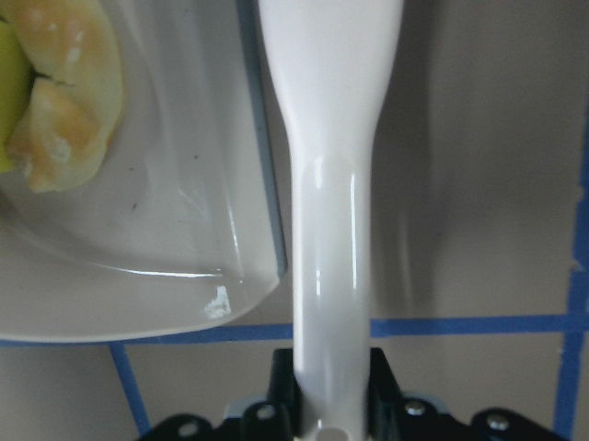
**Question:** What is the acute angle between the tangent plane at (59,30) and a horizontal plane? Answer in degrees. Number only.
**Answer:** 22

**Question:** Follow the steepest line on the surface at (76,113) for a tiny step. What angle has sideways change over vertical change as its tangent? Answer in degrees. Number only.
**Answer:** 46

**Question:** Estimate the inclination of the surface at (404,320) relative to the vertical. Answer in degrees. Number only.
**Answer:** 90

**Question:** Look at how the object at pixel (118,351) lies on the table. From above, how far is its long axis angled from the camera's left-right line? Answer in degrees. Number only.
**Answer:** 82

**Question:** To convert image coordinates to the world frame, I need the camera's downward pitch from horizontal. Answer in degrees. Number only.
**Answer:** 67

